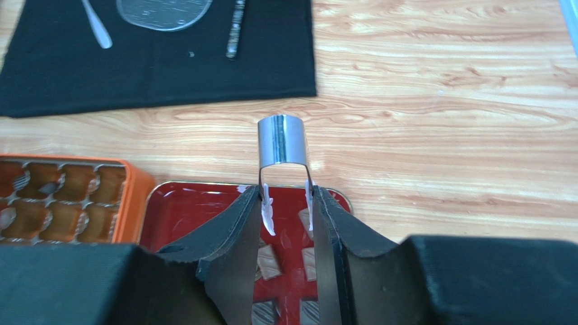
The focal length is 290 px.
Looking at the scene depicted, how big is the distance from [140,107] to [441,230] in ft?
1.363

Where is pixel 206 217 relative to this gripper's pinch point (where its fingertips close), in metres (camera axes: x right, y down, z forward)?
(-0.094, 0.050, 0.198)

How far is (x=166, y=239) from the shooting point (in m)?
0.342

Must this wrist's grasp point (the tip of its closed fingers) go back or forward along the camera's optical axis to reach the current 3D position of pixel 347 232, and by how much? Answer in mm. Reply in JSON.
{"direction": "back", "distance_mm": 64}

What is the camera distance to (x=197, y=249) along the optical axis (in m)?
0.073

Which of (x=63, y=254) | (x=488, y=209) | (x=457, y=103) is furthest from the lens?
(x=457, y=103)

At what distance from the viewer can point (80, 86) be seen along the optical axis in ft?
1.349

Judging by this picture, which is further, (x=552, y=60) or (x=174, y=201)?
(x=552, y=60)

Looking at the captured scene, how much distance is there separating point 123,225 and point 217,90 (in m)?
0.204

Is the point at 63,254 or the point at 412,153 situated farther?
the point at 412,153

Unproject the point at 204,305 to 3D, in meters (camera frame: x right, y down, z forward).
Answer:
(-0.016, 0.028, 0.057)

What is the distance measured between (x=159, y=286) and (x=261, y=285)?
30.4 cm

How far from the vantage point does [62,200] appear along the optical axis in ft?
1.052

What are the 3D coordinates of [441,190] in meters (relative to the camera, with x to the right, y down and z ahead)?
(0.187, 0.035, 0.347)

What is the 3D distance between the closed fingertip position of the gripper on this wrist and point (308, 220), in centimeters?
19.8

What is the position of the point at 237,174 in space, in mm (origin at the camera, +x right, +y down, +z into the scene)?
(-60, 16, 366)

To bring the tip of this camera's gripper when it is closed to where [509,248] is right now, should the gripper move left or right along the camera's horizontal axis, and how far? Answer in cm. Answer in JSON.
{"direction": "right", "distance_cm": 2.6}

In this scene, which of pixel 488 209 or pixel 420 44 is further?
pixel 420 44

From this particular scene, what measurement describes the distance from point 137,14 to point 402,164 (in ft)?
1.472

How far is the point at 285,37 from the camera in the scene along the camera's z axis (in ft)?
1.393

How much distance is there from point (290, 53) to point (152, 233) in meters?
0.298

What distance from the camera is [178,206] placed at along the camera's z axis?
35.3cm

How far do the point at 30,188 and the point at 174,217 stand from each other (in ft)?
0.543

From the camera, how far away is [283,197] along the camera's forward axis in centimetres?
35.0

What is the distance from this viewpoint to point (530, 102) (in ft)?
1.245

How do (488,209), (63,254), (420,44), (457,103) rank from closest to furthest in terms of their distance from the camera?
1. (63,254)
2. (488,209)
3. (457,103)
4. (420,44)

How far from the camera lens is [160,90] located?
0.401 metres
